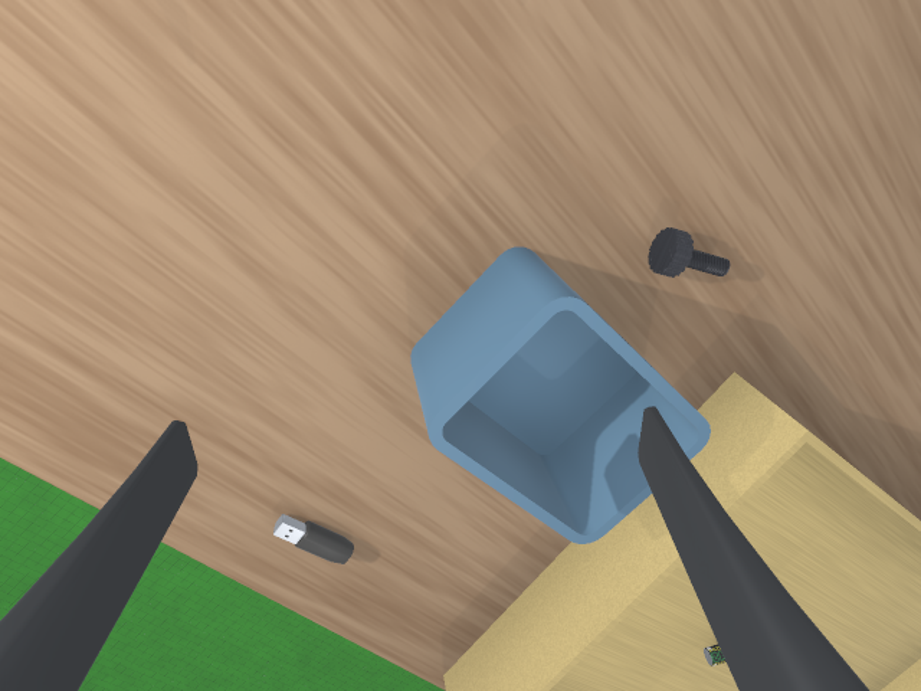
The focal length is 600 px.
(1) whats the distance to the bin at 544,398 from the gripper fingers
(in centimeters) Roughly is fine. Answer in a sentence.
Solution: That's about 14 cm.
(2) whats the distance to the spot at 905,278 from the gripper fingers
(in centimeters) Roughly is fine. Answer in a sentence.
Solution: That's about 27 cm.
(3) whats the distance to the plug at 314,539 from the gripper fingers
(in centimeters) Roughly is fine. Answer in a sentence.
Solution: That's about 16 cm.
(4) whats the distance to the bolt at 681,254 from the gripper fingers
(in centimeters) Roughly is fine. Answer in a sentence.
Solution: That's about 15 cm.
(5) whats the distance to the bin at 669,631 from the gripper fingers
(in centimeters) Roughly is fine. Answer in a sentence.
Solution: That's about 30 cm.
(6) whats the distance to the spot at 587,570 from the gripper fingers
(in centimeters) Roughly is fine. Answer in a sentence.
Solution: That's about 20 cm.
